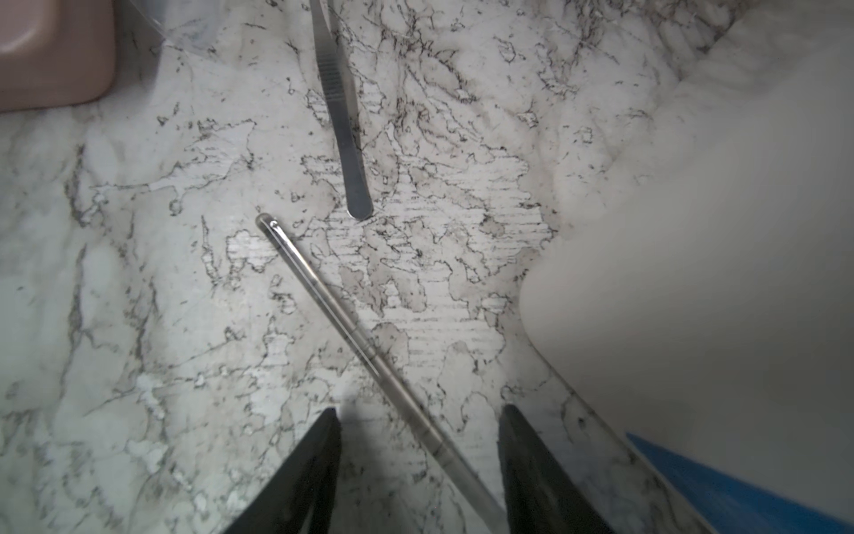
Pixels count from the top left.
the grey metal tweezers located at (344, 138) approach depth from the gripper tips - 0.075 metres
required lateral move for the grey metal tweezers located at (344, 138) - Left
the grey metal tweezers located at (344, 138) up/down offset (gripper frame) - Up by 0.072 metres
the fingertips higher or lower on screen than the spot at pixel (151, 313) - Lower
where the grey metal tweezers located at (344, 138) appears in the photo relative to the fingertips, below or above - Above
